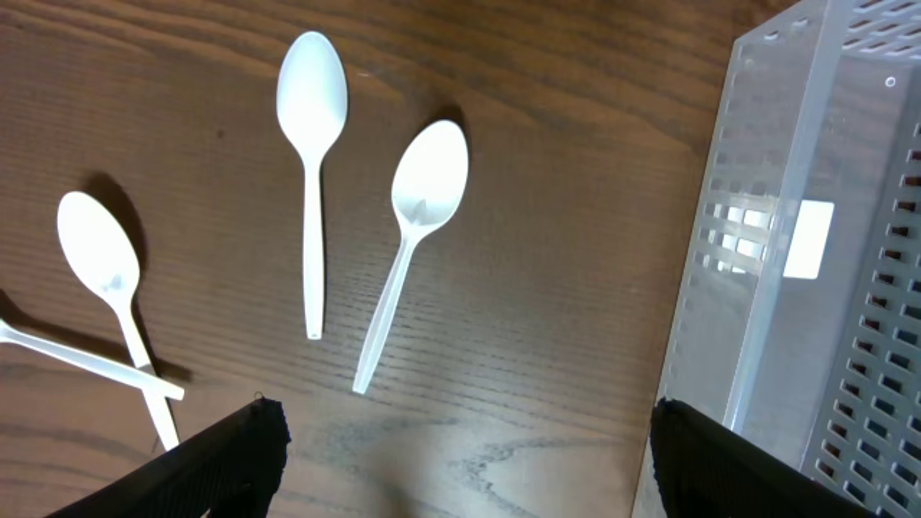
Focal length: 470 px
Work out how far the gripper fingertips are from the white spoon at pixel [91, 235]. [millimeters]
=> Straight-line range from the fingertips to the white spoon at pixel [91, 235]: 259mm.
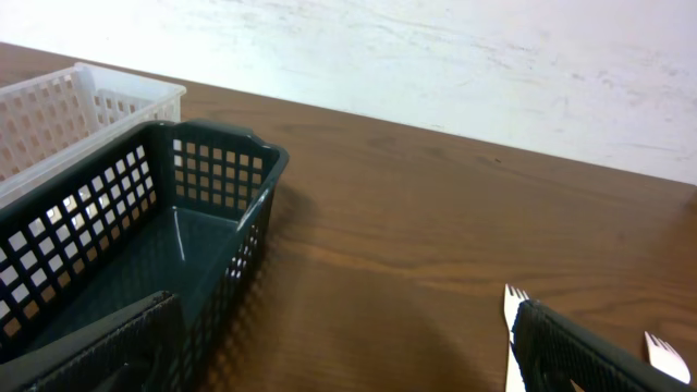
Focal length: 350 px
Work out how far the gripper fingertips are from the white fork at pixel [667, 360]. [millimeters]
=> Straight-line range from the fingertips to the white fork at pixel [667, 360]: 341mm.
